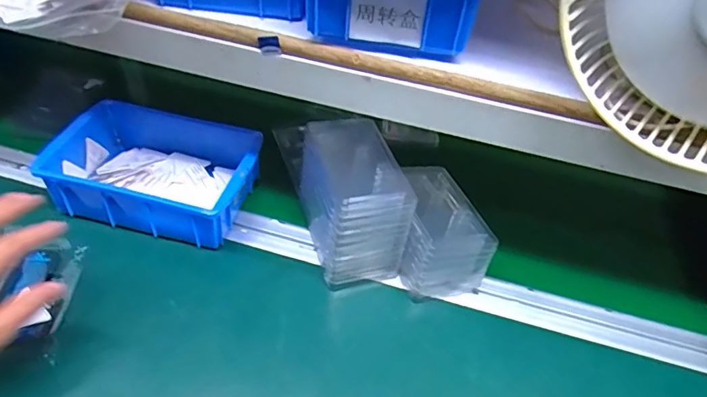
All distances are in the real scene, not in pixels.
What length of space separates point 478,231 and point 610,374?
17.8cm

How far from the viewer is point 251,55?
422mm

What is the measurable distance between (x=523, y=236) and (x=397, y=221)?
0.28 metres

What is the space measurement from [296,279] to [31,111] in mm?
422

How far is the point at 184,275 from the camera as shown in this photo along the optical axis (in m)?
0.52

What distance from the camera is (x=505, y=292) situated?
0.53 meters

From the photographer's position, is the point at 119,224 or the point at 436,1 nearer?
the point at 436,1

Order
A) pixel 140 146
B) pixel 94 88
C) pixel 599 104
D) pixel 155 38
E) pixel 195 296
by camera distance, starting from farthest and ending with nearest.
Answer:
1. pixel 94 88
2. pixel 140 146
3. pixel 195 296
4. pixel 155 38
5. pixel 599 104

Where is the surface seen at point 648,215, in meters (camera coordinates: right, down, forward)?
(0.364, 0.021, 0.640)

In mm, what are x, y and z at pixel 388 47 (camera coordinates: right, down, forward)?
(26, -113, 389)

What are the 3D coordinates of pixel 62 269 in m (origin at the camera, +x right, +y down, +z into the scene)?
(-0.286, 0.070, 0.511)

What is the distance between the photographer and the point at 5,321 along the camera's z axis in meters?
0.39

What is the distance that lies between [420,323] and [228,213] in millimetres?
231

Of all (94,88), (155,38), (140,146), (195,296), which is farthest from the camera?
(94,88)

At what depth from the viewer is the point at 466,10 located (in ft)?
1.17

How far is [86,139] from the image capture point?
55.9cm

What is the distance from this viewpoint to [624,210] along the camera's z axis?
65.2 centimetres

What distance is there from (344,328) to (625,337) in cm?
27.4

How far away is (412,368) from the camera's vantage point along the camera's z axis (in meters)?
0.47

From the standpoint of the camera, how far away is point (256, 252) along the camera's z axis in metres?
0.54

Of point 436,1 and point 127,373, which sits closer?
point 436,1

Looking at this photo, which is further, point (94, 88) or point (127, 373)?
point (94, 88)

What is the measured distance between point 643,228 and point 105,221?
2.059 ft
